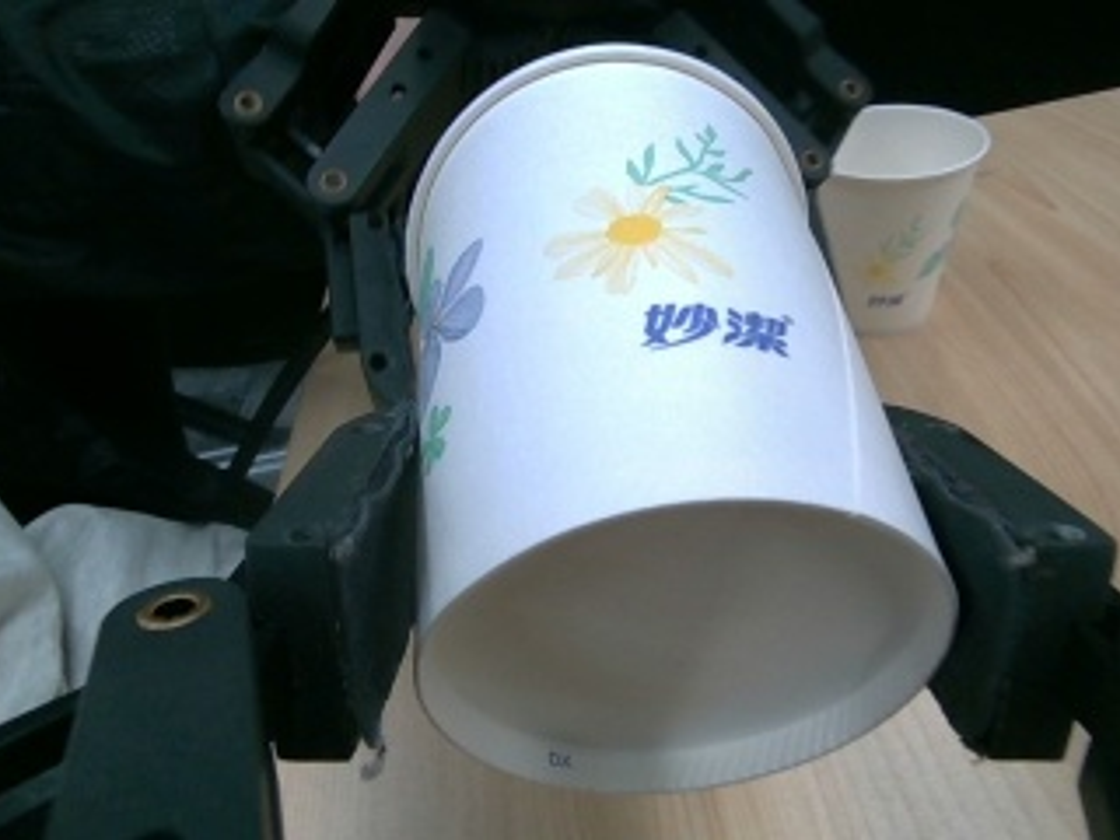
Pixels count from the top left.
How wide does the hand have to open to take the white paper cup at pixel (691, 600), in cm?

4.7 cm

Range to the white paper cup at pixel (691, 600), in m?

0.070 m

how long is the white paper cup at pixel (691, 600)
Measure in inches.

3.5 in

